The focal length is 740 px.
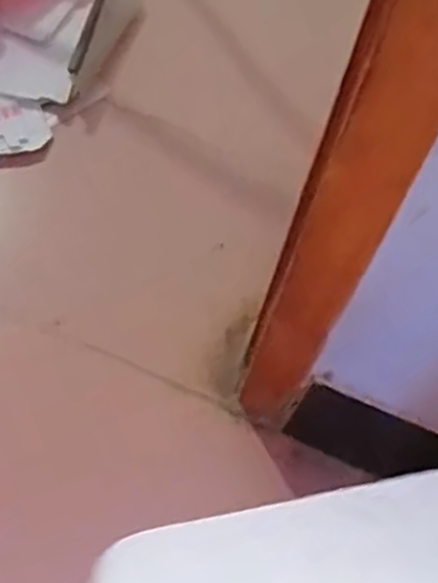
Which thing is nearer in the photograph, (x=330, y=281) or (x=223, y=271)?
(x=330, y=281)

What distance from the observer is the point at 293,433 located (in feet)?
2.23

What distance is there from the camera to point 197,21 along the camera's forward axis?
1.15 m

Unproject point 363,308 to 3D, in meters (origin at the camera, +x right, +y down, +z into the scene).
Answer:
(0.101, 0.012, 0.535)

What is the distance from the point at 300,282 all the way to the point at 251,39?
0.83 metres

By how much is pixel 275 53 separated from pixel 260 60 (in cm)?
2.7

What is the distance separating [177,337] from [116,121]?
26.8cm

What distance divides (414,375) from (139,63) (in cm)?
79.6

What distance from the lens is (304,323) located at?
19.76 inches

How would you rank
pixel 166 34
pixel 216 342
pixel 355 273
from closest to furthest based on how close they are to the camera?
pixel 355 273 < pixel 216 342 < pixel 166 34

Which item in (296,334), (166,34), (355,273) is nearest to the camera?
(355,273)

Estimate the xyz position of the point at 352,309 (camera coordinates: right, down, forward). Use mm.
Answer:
(94, 13, 537)

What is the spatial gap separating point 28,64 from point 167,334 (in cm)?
36.0

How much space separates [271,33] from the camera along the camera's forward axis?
3.970ft

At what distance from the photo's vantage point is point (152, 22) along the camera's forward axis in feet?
3.71

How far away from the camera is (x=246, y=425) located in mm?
688

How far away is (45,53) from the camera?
831mm

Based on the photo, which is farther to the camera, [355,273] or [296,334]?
[296,334]

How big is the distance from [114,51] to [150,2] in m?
0.29

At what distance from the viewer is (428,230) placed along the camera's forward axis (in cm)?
48.0

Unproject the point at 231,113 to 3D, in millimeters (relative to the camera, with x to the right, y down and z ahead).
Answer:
(21, -302, 1276)

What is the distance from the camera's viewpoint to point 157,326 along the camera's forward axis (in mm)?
704
